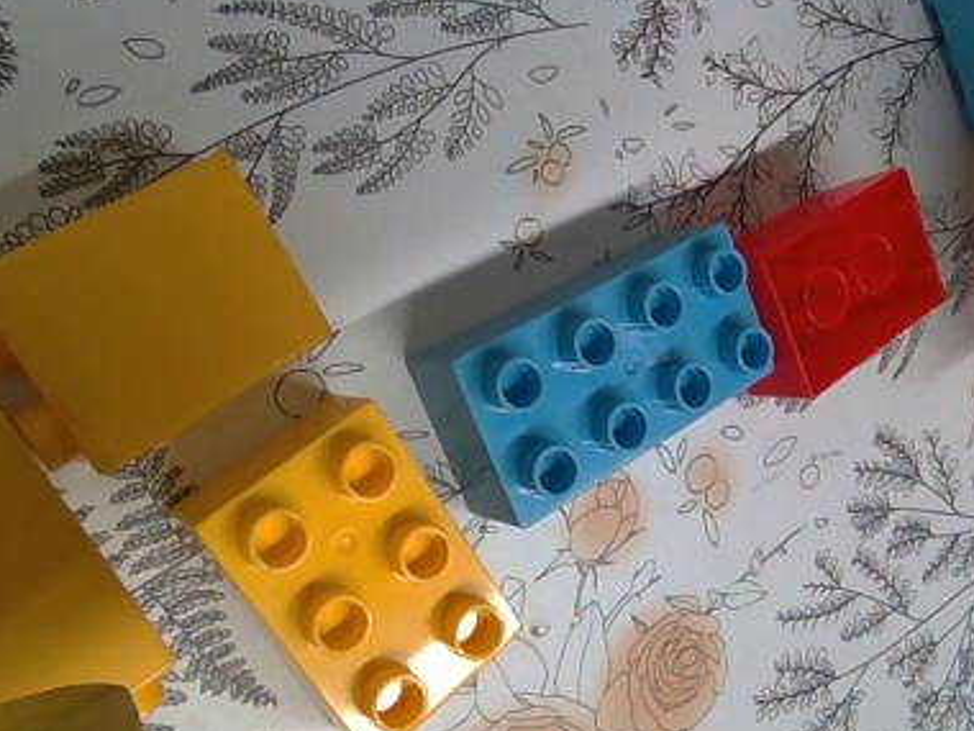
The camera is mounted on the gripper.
Operator: If the blue brick near (601,370) should be pushed away from the orange brick near (360,573), do the fingers go on its left or right side in the camera image?
Robot: left
Operator: Suppose wrapping paper unrolled sideways across the frame reached the small red brick near (844,280) first and the orange brick near (360,573) second. Which edge, left or right, did it start at?
Robot: right
Operator: If the blue brick near (601,370) is to end up where the small red brick near (844,280) is now, must it go left or right in the camera view?
Robot: right
Operator: Trimming the image from the bottom edge upward, which of the orange brick near (360,573) or the blue brick near (601,370) stays visible longer?
Robot: the blue brick
